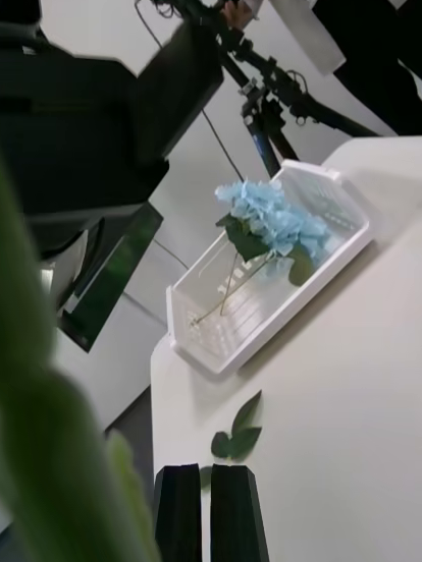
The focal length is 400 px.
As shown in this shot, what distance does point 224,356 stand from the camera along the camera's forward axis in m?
0.690

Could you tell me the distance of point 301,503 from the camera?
41.6 cm

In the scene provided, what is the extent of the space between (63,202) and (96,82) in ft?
0.163

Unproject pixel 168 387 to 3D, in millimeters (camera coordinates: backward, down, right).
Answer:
(-832, 222, -88)

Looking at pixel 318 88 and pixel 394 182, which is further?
pixel 318 88

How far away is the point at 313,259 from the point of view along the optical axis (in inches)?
26.51

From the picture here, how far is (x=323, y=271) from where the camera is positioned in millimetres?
594

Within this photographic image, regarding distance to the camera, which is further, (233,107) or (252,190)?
(233,107)

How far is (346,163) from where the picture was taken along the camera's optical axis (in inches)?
34.77

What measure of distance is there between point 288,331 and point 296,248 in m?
0.139

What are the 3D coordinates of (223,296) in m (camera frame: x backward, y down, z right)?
(-0.857, 0.033, 0.027)

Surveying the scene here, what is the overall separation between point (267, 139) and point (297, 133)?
1.257 meters

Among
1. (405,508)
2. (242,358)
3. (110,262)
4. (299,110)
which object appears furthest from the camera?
(110,262)

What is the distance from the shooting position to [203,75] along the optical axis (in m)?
0.129

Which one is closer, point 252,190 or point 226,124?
point 252,190

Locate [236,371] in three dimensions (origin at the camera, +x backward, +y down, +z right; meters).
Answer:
(-0.673, 0.151, 0.043)

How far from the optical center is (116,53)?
2.016 meters

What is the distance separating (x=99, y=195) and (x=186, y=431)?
0.587 m

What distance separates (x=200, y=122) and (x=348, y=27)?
1.038 meters

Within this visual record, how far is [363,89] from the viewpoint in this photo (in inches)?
56.98

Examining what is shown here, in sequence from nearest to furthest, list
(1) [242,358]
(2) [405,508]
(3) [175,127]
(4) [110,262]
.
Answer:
1. (3) [175,127]
2. (2) [405,508]
3. (1) [242,358]
4. (4) [110,262]

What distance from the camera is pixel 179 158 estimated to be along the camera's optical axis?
225.2 centimetres

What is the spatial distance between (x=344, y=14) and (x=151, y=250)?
1.551m
